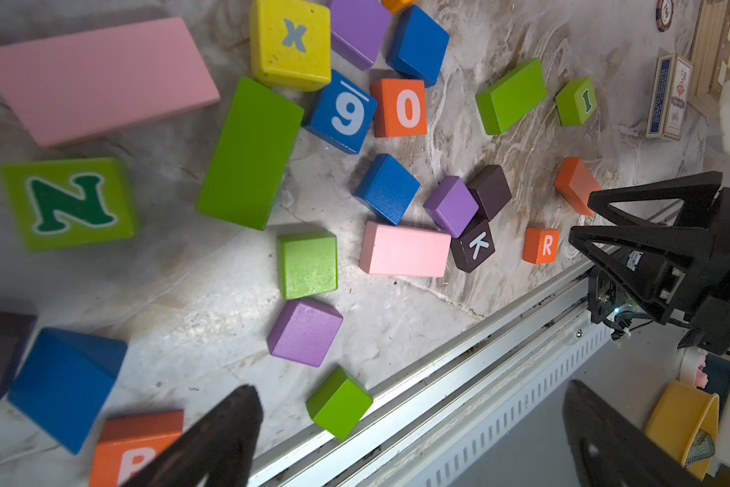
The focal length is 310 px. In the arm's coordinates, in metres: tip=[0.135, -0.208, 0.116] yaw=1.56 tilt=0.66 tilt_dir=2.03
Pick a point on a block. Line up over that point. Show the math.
Block: pixel (93, 82)
Spot straight below the gripper: (317, 294)
Error right in the image ≈ -0.075 m
Error up in the image ≈ 0.094 m
Image right, in the arm's axes = (cos(yaw), sin(yaw)) = (cos(1.56), sin(1.56)) = (0.011, 1.000)
Image up, in the arm's axes = (-sin(yaw), cos(yaw)) = (-1.000, 0.011)
Move = error right * image right + error up * image up = -0.075 * (0.011, 1.000) + 0.094 * (-1.000, 0.011) = (-0.095, -0.074) m
Goal = tip + move = (0.135, -0.208) + (-0.095, -0.074) = (0.040, -0.282) m
Length of the move = sqrt((-0.095)^2 + (-0.074)^2) = 0.120 m
Lined up to begin with (within 0.02 m)? 0.120 >= 0.02, so no
